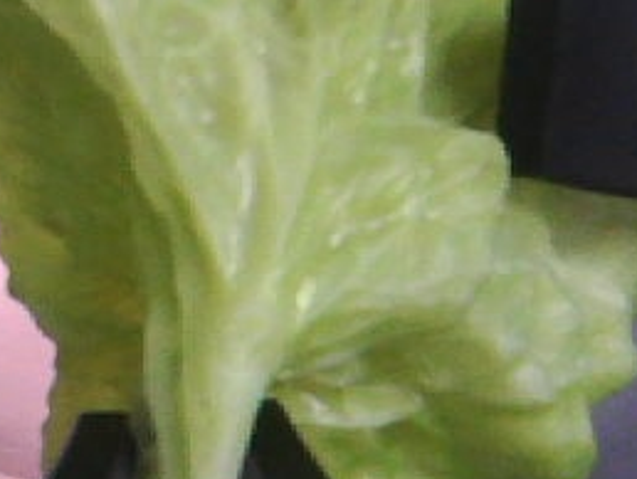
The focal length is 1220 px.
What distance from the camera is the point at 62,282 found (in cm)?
12.4

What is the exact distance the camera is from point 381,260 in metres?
0.12

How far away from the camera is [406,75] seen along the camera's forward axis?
12.3 cm

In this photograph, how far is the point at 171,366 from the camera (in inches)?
4.16

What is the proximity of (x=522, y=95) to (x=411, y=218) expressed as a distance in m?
0.02

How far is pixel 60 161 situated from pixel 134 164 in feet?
0.05

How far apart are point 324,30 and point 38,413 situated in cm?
43.2

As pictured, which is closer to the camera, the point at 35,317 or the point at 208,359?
the point at 208,359

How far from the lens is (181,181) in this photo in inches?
4.14

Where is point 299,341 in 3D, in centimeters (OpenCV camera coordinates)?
(-0.2, 0.9, 11.4)

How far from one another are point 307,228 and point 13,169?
0.107 feet

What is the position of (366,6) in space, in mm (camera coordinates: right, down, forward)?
(5, -23, 119)

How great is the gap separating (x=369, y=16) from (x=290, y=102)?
0.01 meters

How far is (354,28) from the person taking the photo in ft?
0.39

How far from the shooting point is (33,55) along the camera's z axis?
11.7 centimetres

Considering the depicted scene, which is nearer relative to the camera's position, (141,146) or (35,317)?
(141,146)

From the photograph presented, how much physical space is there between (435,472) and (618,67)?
0.154ft

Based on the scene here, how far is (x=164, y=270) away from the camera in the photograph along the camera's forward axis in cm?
10.8

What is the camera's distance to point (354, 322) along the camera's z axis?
11.7 centimetres

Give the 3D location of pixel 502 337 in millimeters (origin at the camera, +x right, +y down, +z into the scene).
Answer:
(19, 10, 130)
